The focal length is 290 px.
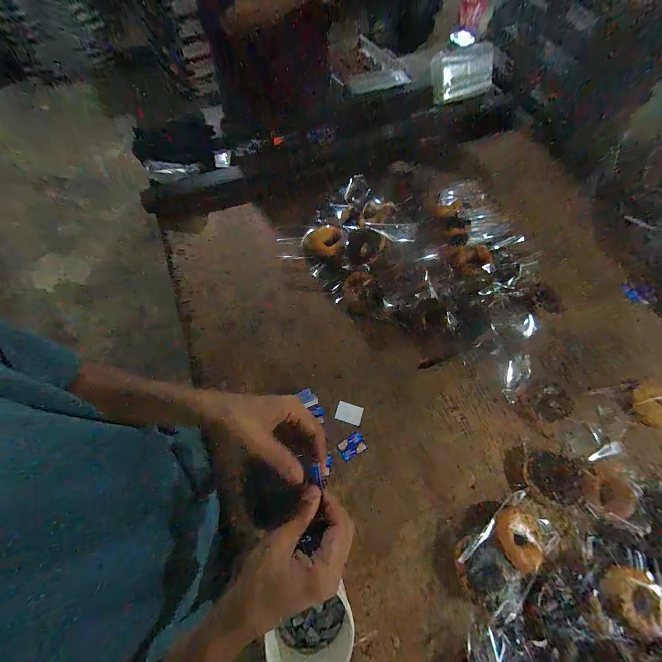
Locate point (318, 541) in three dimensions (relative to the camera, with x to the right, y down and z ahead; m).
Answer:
(-0.012, 0.203, 0.280)

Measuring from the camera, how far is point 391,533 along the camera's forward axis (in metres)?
0.51

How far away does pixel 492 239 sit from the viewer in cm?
68.7

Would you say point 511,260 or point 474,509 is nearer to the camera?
point 474,509

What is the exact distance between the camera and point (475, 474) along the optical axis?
0.54 meters

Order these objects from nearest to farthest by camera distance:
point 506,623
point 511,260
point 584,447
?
1. point 506,623
2. point 584,447
3. point 511,260

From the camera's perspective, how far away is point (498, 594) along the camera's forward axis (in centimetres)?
44.4

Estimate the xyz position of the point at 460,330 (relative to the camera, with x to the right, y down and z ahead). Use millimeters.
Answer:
(282, -2, 632)

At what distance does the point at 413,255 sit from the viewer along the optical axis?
62.7 centimetres

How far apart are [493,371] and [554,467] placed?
19.6cm

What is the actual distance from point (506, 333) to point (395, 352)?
0.24 metres

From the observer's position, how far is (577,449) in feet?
1.78

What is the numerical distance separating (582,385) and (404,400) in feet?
1.21

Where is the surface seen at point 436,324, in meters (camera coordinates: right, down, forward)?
(0.231, -0.014, 0.637)

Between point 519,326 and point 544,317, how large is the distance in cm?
7.4

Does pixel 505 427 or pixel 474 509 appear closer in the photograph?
pixel 474 509

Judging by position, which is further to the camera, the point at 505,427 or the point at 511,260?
the point at 511,260

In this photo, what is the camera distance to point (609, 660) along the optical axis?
0.40 meters

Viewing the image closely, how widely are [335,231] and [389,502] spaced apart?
1.924 feet

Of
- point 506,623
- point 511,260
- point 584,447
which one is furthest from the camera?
point 511,260

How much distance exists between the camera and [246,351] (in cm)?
65.6

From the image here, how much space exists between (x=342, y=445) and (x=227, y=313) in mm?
389

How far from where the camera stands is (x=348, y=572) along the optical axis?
1.586 feet
